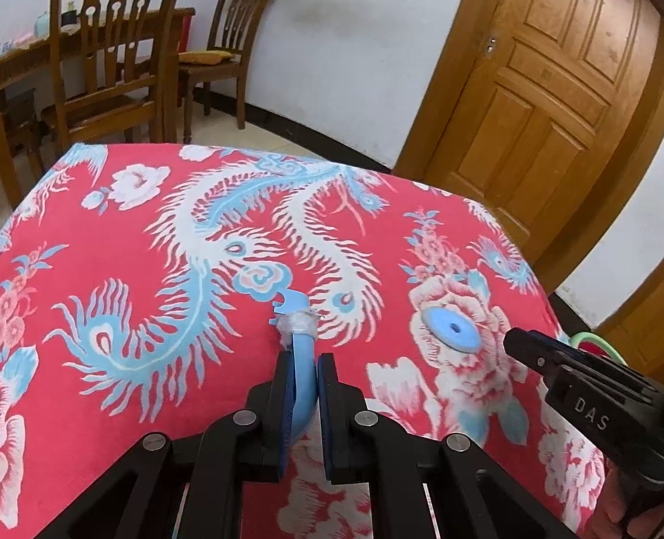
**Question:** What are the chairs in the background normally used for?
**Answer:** They are normally used for sitting on.

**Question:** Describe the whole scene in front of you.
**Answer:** You are facing a surface covered in red cloth with a blue and white pattern of birds and flowers, and your black gripper has a curved light blue plastic item between its jaws. A blue disc lies on the cloth, and another black device marked DAS reaches in from the right with a hand at its lower end. Behind are wooden chairs at a table, white walls and a brown wooden door.

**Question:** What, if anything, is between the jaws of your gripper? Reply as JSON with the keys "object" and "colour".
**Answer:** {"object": "long curved plastic item with a translucent band near its end", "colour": "light blue"}

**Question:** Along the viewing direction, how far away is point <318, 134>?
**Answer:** 1447 mm.

